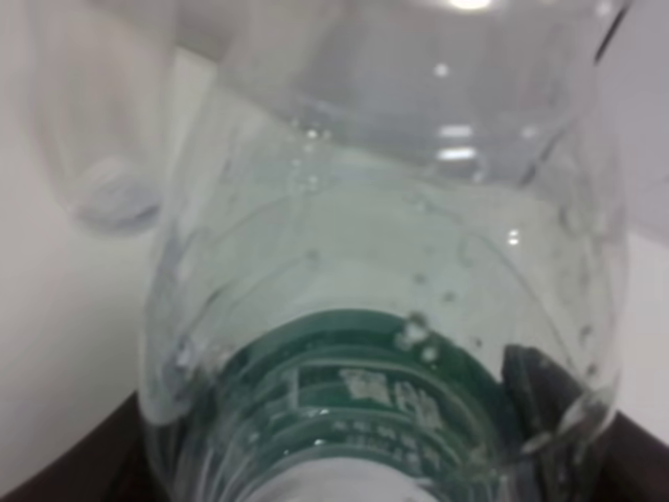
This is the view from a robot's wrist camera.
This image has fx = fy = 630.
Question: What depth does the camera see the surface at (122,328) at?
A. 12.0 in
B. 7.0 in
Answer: A.

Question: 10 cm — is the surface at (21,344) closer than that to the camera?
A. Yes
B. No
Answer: B.

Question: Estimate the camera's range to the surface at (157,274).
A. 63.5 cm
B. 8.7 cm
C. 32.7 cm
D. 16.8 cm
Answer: C.

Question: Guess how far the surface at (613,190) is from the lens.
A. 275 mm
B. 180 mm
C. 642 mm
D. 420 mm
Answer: D.

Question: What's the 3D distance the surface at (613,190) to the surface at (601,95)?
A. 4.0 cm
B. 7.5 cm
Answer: B.

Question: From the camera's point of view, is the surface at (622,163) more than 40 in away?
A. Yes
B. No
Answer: B.

